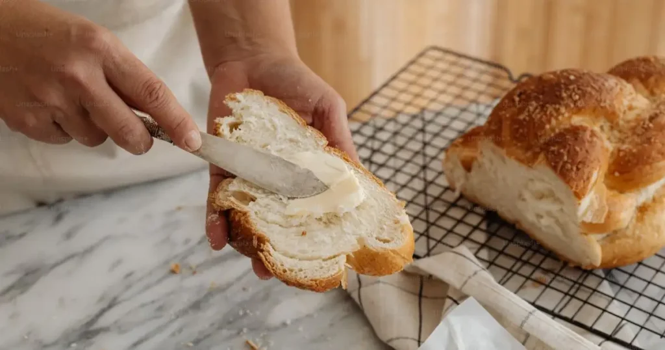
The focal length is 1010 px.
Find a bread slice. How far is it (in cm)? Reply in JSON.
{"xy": [306, 233], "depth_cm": 65.1}
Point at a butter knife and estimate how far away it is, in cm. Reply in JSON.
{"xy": [249, 164], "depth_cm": 64.6}
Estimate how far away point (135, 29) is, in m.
0.774
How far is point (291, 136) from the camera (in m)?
0.700
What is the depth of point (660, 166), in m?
0.722
